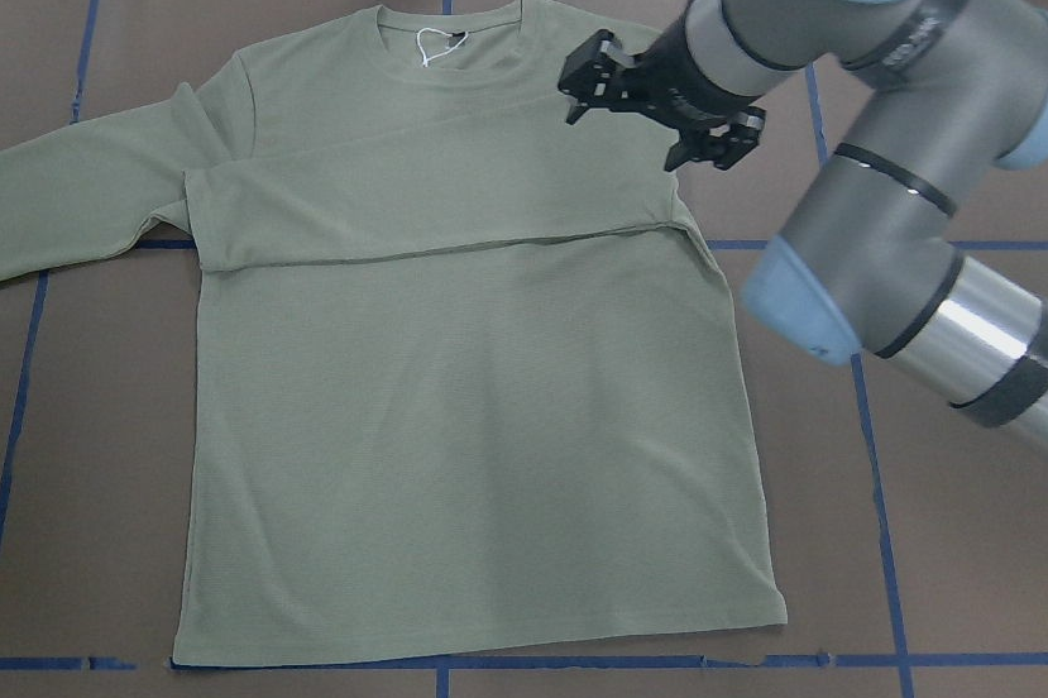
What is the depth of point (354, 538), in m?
0.793
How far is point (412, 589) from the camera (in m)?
0.775
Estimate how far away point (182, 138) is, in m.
0.935
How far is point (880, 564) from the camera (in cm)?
78.9
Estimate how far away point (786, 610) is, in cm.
77.3
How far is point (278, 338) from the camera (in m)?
0.858
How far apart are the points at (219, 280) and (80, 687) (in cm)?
38.6
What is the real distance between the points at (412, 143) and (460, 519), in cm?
39.8
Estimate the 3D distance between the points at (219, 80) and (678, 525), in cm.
66.5
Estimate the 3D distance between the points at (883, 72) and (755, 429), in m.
0.419
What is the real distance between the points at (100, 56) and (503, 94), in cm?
44.6
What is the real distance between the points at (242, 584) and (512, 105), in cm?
56.1
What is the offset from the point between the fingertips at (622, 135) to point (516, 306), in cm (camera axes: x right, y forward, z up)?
-8.0, 14.0, -13.4
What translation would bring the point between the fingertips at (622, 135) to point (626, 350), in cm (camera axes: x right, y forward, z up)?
2.5, 12.4, -17.8
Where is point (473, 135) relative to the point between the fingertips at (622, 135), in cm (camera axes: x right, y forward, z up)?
-12.2, 20.8, 5.1
